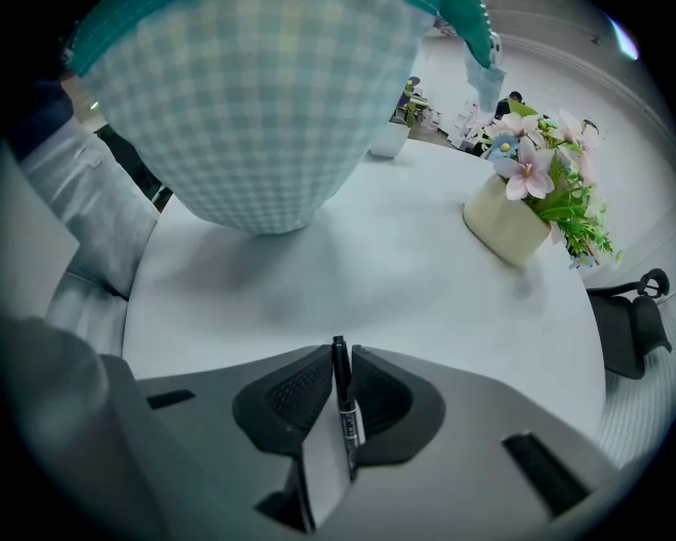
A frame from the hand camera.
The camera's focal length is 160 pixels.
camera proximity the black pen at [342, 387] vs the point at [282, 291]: The black pen at [342, 387].
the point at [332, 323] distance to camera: 4.6 in.
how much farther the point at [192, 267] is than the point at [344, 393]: 1.0 in.
